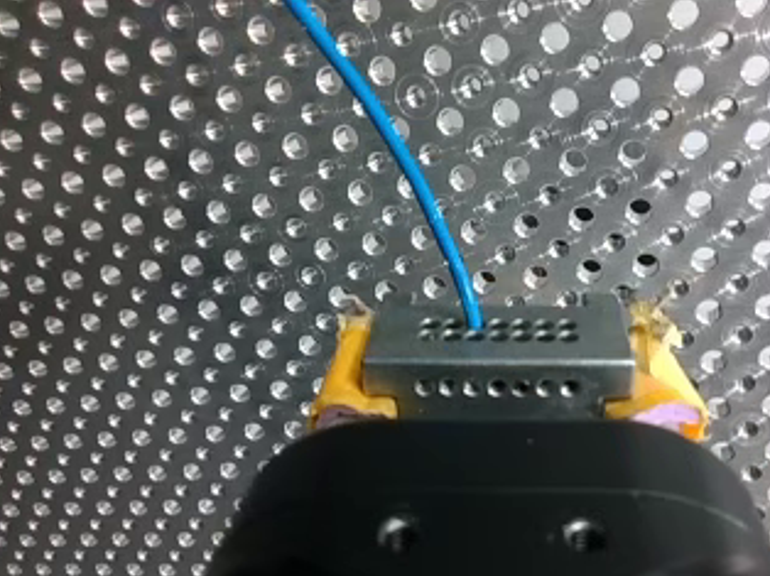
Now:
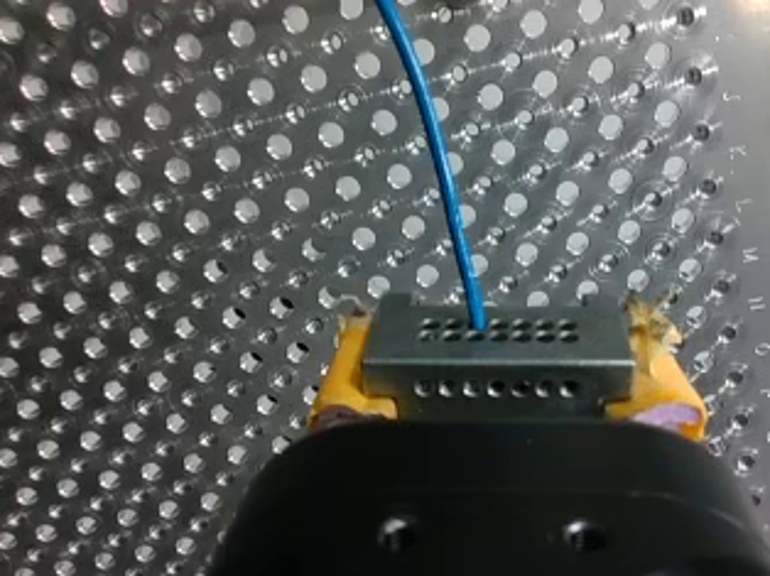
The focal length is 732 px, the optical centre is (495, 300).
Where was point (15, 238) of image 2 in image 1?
[712, 49]
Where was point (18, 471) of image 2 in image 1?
hidden
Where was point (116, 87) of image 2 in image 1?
out of view
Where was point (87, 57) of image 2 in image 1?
out of view
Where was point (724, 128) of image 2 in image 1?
out of view
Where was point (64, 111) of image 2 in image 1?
out of view
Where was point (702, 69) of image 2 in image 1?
out of view
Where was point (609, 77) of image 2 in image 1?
out of view
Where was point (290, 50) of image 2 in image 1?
out of view
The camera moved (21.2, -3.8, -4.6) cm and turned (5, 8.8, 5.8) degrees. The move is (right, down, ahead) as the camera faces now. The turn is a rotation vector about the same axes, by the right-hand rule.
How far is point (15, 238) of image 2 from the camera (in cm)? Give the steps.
Same point in image 1: (712, 49)
Lens distortion: small
Corrected for the turn = (712, 49) rotated by (-5, -8.8, -5.8) degrees = (569, 111)
Disparity in x = 569 - 15 = 554 px
Pixels from centre = 569 - 495 = 74 px
Depth = (focal length * move right - pixels from centre * move ahead) / disparity = (732 * 21.2 - 74 * (-4.6)) / 554 = (15518.4 - (-340.4)) / 554 = 15858.8 / 554 = 28.6 cm
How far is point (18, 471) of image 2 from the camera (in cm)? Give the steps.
Same point in image 1: hidden, so can't triangulate
Depth ~ 32.5 cm
